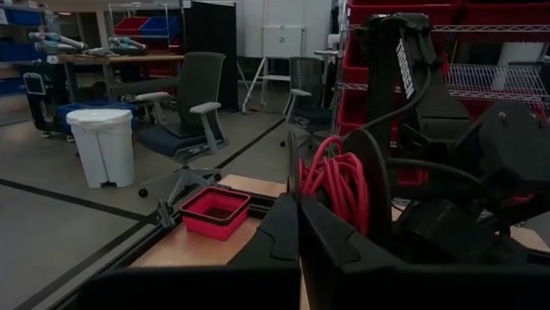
Could you figure out which of the upright black arm link at (x=405, y=65) and pixel (x=51, y=36) is farther away?
Answer:
My answer is pixel (x=51, y=36).
Looking at this photo, what's the depth of pixel (x=91, y=125)?
Answer:
About 2.11 m from the camera.
Depth reading at pixel (x=258, y=143)?
Answer:
I'd estimate 3.42 m.
How far does the camera sit from pixel (x=271, y=108)?
Answer:
About 4.90 m from the camera.
quick check: pixel (x=136, y=70) or pixel (x=16, y=286) closer to cam?
Answer:
Looks like pixel (x=16, y=286).
